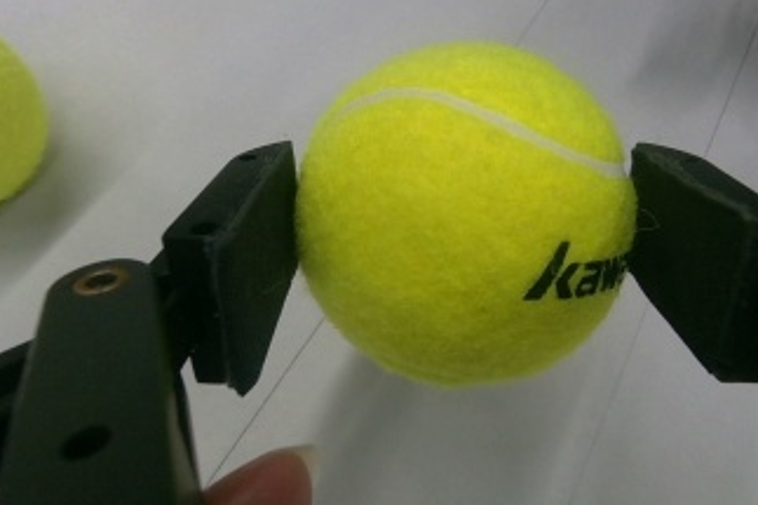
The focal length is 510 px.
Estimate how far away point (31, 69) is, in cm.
19.3
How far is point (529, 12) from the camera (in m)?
0.239
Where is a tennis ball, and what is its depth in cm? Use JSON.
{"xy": [465, 217], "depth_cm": 6.6}
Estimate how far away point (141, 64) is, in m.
0.200
